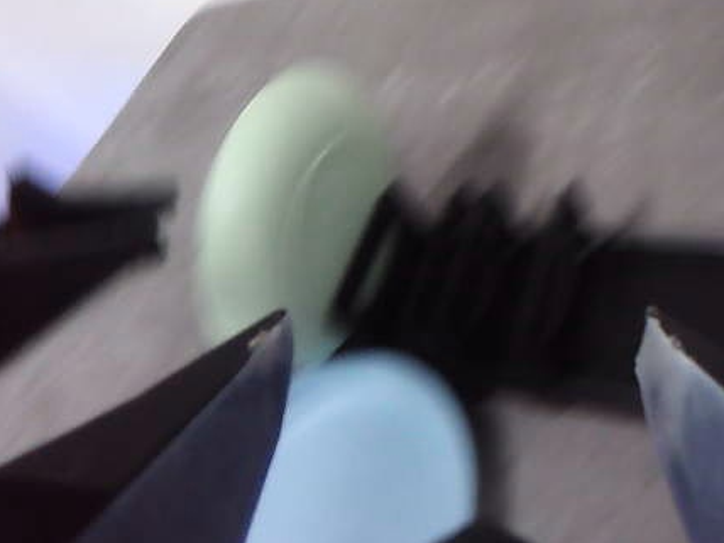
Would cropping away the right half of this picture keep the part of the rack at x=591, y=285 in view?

no

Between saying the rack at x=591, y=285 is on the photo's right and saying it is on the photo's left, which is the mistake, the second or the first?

the second

